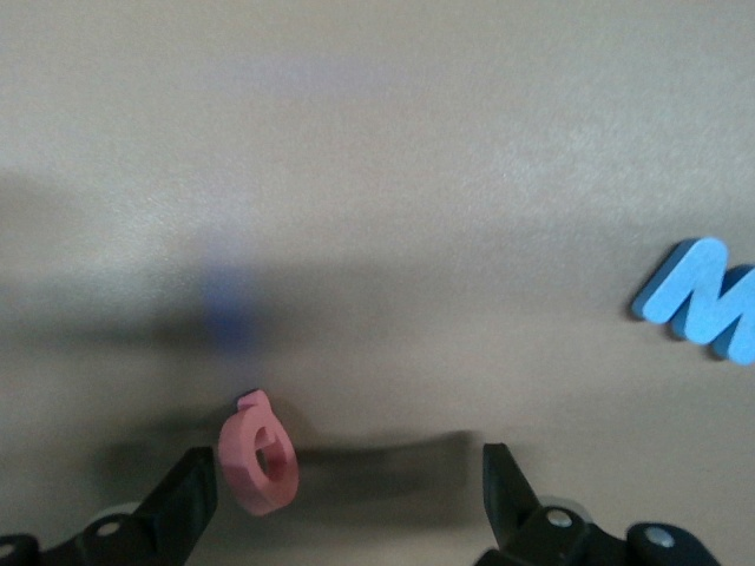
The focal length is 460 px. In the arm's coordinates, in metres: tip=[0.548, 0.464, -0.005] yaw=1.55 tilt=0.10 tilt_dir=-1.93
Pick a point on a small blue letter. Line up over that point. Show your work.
Small blue letter: pixel (706, 300)
Spot straight below the gripper: (350, 450)
Offset right in the image ≈ 0.114 m
Offset up in the image ≈ 0.055 m
Image right, in the arm's axes = (cos(yaw), sin(yaw)) = (cos(1.55), sin(1.55)) = (0.021, 1.000)
Image up, in the arm's axes = (-sin(yaw), cos(yaw)) = (-1.000, 0.021)
Move = offset right * image right + offset up * image up = 0.114 * (0.021, 1.000) + 0.055 * (-1.000, 0.021) = (-0.053, 0.115) m
Goal = tip + move = (0.548, 0.464) + (-0.053, 0.115) = (0.495, 0.579) m
Distance to move = sqrt((-0.053)^2 + 0.115^2) = 0.127 m
Lined up before moving (within 0.02 m)? 0.127 >= 0.02, so no
